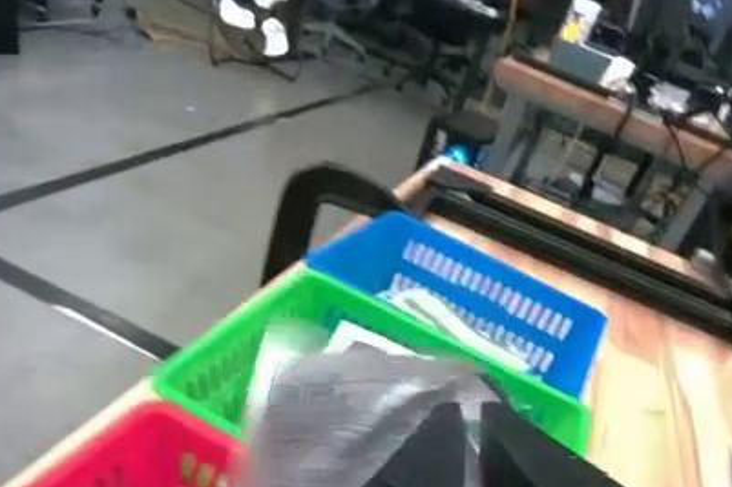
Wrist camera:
The blue bin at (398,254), left or right of the fingertips, and how much (millimeters)? Format: JSON Count right as positive. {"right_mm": -25}
Can you tell how far the blue bin is from the camera (millimeters)? Format: JSON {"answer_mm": 392}
